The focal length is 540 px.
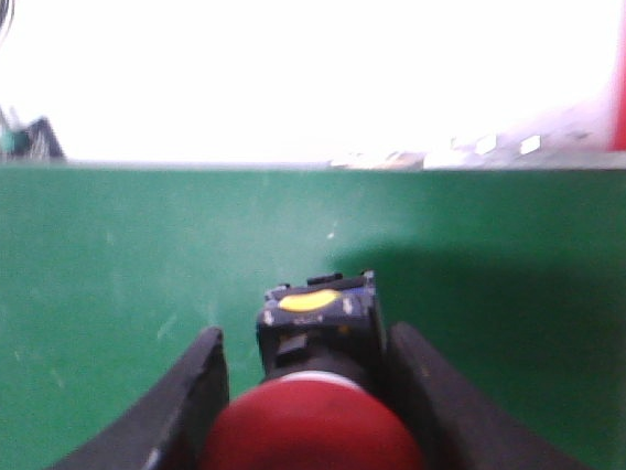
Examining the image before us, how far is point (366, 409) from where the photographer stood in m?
0.086

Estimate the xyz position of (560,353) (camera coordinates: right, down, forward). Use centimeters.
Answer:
(8.2, 3.9, 18.3)

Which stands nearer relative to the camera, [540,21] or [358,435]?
[358,435]

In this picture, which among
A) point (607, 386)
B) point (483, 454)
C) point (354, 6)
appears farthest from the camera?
point (354, 6)

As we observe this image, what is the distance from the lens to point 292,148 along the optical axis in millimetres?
264

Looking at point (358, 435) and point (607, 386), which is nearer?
point (358, 435)

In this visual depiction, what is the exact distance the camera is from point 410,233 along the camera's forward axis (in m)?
0.187

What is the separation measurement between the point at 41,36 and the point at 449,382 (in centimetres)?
28.4

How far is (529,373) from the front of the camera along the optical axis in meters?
0.186

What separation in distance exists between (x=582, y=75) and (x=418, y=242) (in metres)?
0.115

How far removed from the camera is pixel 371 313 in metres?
0.113

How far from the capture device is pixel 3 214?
0.712 feet

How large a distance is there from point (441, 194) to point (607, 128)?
78 millimetres

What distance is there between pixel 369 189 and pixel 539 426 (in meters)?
0.099

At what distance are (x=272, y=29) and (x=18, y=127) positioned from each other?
14.9 centimetres

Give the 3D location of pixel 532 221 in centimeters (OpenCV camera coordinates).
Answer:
(7.1, -0.5, 17.8)

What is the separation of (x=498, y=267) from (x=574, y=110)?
9.8cm

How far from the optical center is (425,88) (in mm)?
247

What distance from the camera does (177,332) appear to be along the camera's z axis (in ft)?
0.689

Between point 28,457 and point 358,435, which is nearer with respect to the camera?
point 358,435

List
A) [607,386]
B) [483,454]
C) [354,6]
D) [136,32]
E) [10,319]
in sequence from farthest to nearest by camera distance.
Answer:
[136,32] → [354,6] → [10,319] → [607,386] → [483,454]

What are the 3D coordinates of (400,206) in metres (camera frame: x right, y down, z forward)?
(0.030, -0.010, 0.186)

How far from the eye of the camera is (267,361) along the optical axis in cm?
11.4
